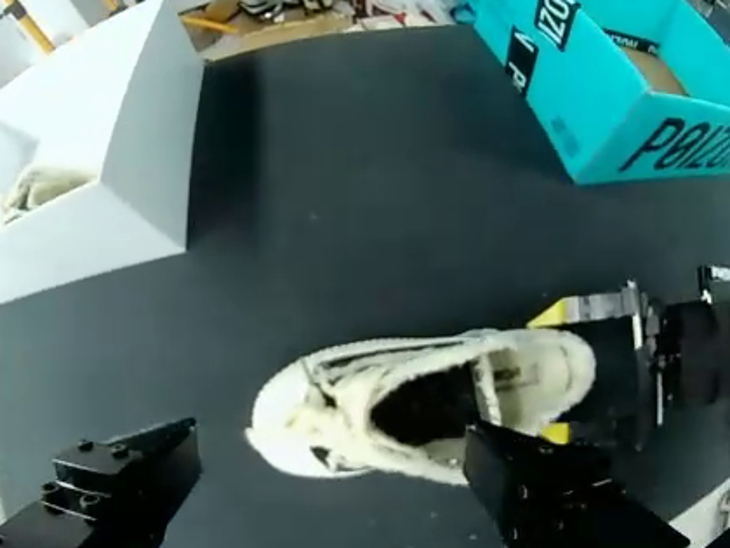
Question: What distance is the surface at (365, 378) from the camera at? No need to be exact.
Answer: 21 centimeters

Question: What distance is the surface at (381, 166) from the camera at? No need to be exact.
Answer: 35 centimeters

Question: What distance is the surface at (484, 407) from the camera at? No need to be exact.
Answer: 21 centimeters

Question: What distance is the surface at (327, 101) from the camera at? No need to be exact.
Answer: 38 centimeters

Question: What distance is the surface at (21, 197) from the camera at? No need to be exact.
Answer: 29 centimeters

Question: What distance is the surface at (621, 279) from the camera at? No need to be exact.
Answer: 31 centimeters

